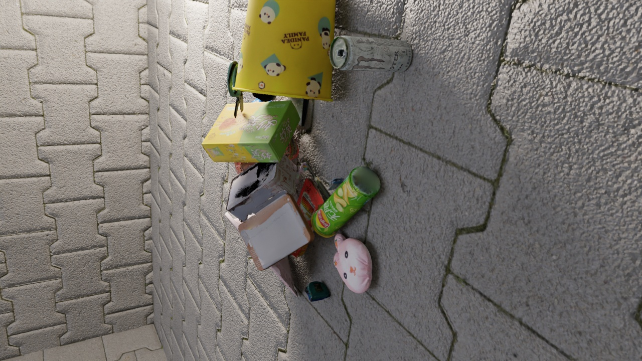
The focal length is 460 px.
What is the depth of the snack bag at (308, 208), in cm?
120.7
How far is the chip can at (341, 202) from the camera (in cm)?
101.6
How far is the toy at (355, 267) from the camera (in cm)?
104.1
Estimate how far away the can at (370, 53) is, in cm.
82.5
